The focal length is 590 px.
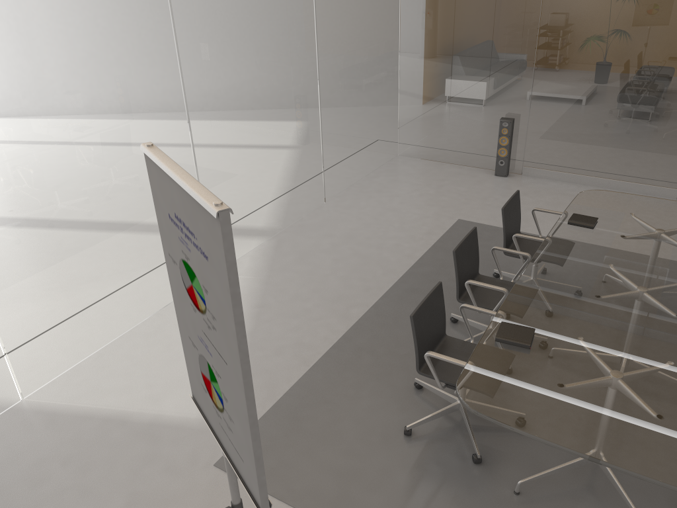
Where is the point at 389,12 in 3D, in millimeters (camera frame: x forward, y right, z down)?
(7023, 606, -2887)

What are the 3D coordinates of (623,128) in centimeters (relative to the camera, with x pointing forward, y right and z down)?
(644, 313, -138)

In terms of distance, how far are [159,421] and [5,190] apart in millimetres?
1695

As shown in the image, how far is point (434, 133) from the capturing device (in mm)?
7669

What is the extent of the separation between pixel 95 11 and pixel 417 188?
417 centimetres

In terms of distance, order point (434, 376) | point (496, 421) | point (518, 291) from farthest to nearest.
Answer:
point (518, 291) > point (434, 376) > point (496, 421)

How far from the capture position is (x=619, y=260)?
3.85 meters

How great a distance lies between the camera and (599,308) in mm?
3372

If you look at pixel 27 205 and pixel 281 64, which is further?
pixel 281 64

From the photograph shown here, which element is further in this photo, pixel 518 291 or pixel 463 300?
pixel 463 300

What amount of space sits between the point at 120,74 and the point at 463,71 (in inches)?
174

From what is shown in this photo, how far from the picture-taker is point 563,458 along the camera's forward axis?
10.9ft

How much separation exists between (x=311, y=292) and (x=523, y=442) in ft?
7.20

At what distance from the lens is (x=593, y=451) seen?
8.04 ft

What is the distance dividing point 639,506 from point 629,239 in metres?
1.83

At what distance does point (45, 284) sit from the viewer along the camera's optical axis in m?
3.90

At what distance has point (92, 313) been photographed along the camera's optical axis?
4279 mm

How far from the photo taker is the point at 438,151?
7.75 m

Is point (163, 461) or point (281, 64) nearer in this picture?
point (163, 461)

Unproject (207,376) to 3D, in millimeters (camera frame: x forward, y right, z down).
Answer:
(2028, -454, 424)

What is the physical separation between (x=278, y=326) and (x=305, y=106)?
250cm

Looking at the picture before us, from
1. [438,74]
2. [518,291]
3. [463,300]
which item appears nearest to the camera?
[518,291]

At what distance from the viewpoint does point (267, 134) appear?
5.55m
